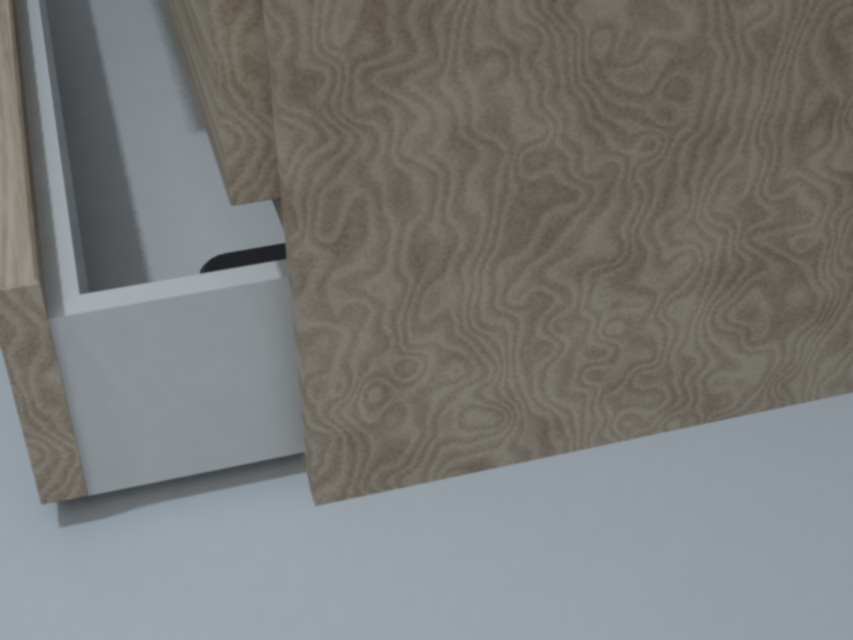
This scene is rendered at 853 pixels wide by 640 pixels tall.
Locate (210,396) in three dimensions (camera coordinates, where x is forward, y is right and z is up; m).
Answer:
(0.353, -0.056, -0.020)

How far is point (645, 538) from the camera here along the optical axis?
35.4 cm

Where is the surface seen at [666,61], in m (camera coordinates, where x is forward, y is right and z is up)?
(0.318, 0.056, 0.060)

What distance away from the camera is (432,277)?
334 millimetres

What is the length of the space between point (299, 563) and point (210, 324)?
66 millimetres

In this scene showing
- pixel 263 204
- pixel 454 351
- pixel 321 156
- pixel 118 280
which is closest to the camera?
pixel 321 156

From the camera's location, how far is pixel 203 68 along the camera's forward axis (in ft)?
1.070

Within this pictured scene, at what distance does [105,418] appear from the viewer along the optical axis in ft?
1.141

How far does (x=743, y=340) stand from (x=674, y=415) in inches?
1.14

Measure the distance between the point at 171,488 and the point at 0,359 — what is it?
0.283ft

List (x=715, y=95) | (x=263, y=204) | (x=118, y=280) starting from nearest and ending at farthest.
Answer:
1. (x=715, y=95)
2. (x=118, y=280)
3. (x=263, y=204)

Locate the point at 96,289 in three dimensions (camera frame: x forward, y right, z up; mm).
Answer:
(434, -105, 10)

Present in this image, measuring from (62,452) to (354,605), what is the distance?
0.277 feet

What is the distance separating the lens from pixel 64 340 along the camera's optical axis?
0.331m

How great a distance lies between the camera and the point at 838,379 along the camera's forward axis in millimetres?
395

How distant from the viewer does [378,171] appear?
31.3cm

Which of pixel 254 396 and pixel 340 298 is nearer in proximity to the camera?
pixel 340 298

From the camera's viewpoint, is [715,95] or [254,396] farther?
[254,396]

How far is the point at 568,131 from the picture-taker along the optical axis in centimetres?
32.1

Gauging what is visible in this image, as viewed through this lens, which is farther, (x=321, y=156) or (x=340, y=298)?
(x=340, y=298)

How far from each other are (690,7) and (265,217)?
197 millimetres

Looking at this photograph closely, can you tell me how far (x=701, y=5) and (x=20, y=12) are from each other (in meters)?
0.265

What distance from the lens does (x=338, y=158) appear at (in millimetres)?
308
